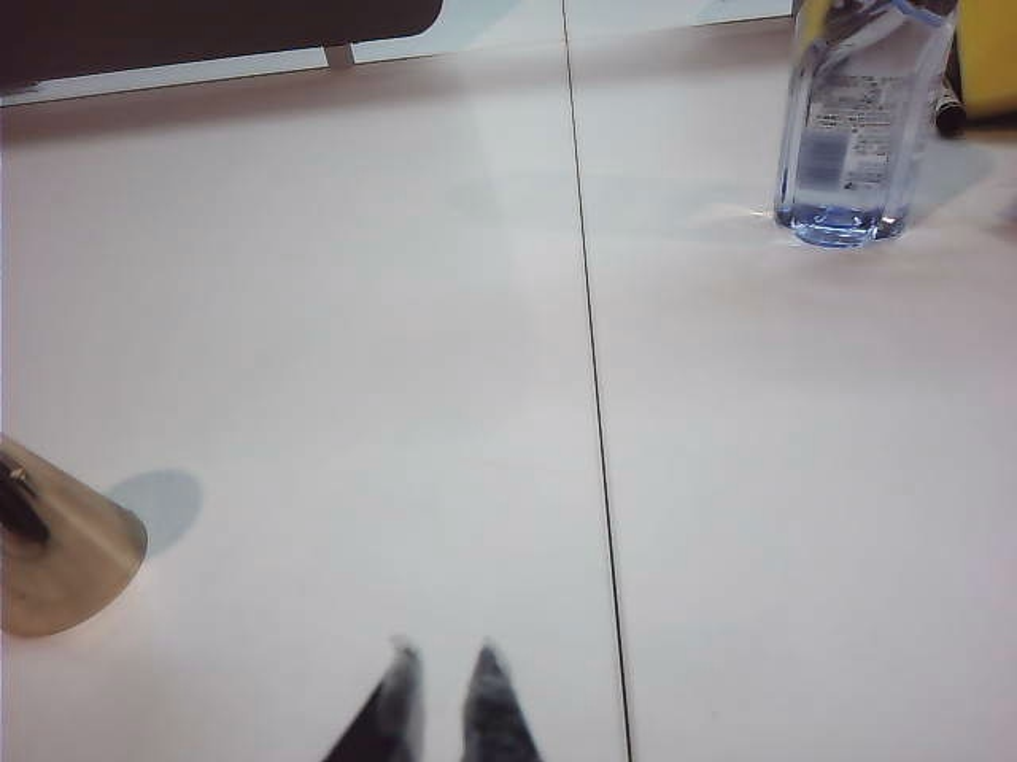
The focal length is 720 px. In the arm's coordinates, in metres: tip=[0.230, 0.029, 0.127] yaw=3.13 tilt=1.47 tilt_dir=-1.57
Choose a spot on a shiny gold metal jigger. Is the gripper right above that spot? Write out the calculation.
Shiny gold metal jigger: pixel (72, 548)
Going straight down, the gripper lands: below the picture
Offset right in the picture ~ -0.147 m
Offset up in the picture ~ 0.096 m
Picture right, in the arm's axes = (cos(yaw), sin(yaw)) = (cos(3.13), sin(3.13)) = (-1.000, 0.012)
Picture up, in the arm's axes = (-sin(yaw), cos(yaw)) = (-0.012, -1.000)
Move = offset right * picture right + offset up * picture up = -0.147 * (-1.000, 0.012) + 0.096 * (-0.012, -1.000) = (0.146, -0.098) m
Goal = tip + move = (0.230, 0.029) + (0.146, -0.098) = (0.376, -0.069) m
Length of the move = sqrt(0.146**2 + (-0.098)**2) = 0.176 m
Lined up (within 0.02 m)? 0.176 >= 0.02, so no
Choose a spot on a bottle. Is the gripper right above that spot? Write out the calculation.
Bottle: pixel (870, 56)
Going straight down, the gripper lands: below the picture
Offset right in the picture ~ 0.149 m
Offset up in the picture ~ 0.263 m
Picture right, in the arm's axes = (cos(yaw), sin(yaw)) = (cos(3.13), sin(3.13)) = (-1.000, 0.012)
Picture up, in the arm's axes = (-sin(yaw), cos(yaw)) = (-0.012, -1.000)
Move = offset right * picture right + offset up * picture up = 0.149 * (-1.000, 0.012) + 0.263 * (-0.012, -1.000) = (-0.152, -0.261) m
Goal = tip + move = (0.230, 0.029) + (-0.152, -0.261) = (0.078, -0.232) m
Length of the move = sqrt((-0.152)**2 + (-0.261)**2) = 0.302 m
Lined up (within 0.02 m)? 0.302 >= 0.02, so no
